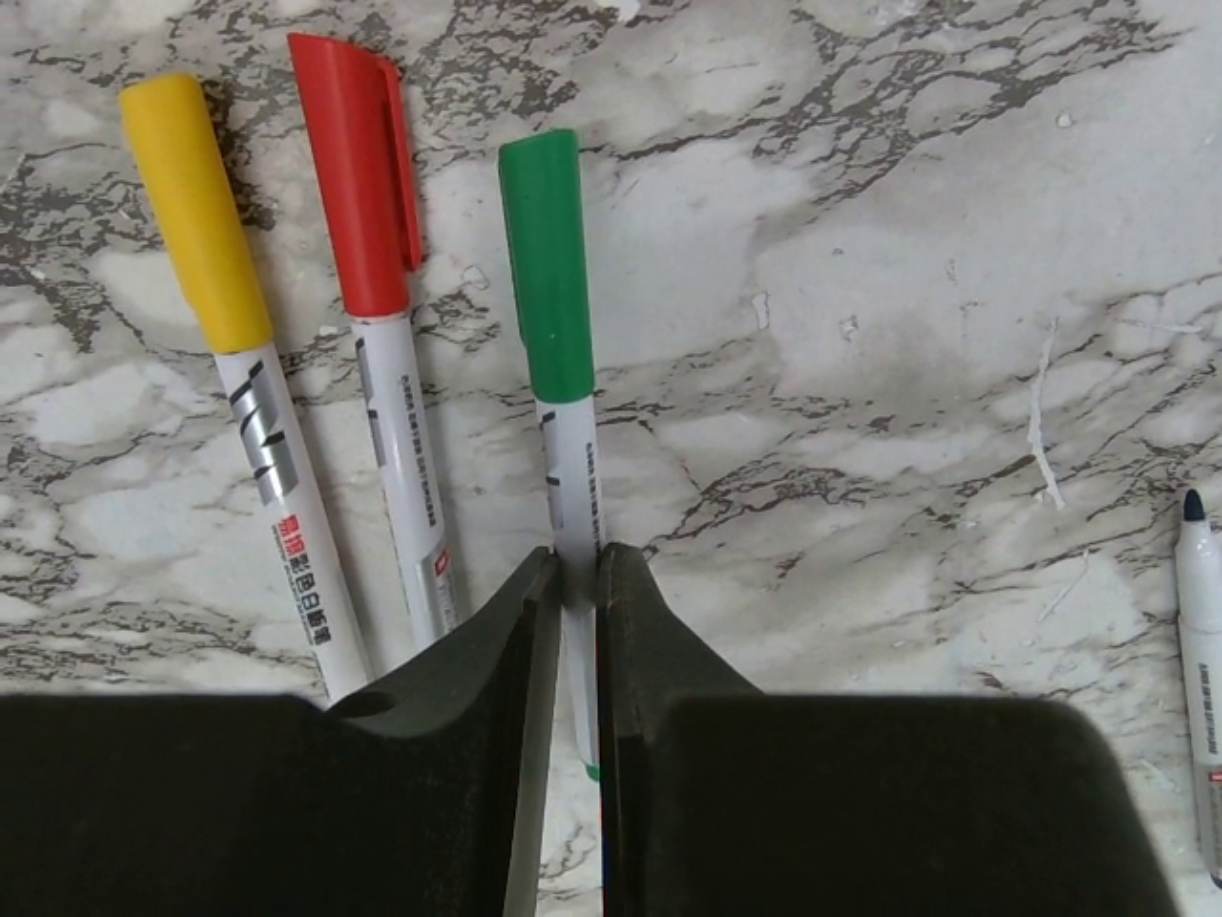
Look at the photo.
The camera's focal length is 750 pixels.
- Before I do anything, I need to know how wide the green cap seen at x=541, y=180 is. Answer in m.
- Close to 0.011 m.
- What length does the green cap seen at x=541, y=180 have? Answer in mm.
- Roughly 41 mm at its longest.
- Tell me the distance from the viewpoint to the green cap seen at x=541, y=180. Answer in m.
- Maybe 0.107 m.
